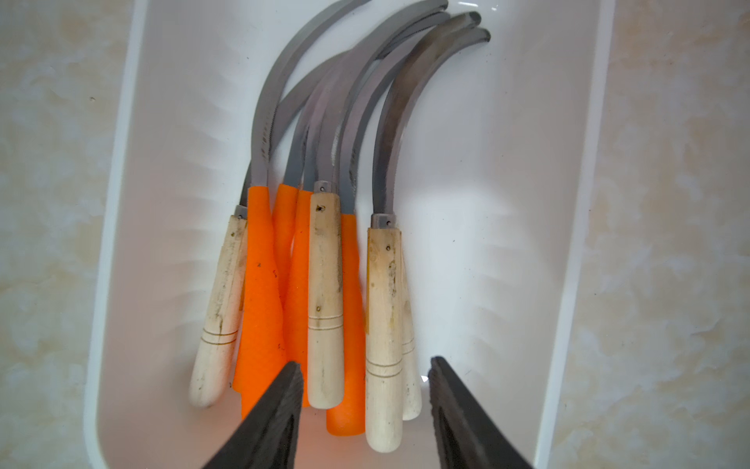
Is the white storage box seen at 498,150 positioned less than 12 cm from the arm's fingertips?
Nope.
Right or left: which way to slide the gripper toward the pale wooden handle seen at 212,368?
left
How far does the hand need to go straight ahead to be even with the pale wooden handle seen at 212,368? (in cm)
6.1
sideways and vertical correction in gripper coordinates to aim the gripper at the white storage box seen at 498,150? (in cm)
9.7 right; 4.8 up
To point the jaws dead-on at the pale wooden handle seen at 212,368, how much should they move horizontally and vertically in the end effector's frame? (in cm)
11.0 left; 7.8 down
